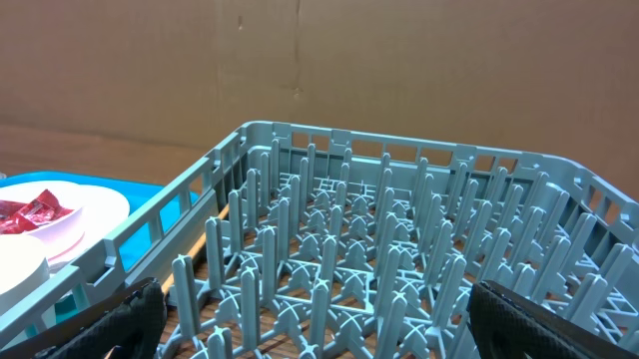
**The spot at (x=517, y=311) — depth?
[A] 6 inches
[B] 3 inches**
B

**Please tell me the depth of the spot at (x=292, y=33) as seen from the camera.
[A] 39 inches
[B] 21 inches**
B

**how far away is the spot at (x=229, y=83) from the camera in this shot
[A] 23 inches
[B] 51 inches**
A

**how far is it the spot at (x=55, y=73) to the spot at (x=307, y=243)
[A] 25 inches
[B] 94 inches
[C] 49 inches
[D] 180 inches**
A

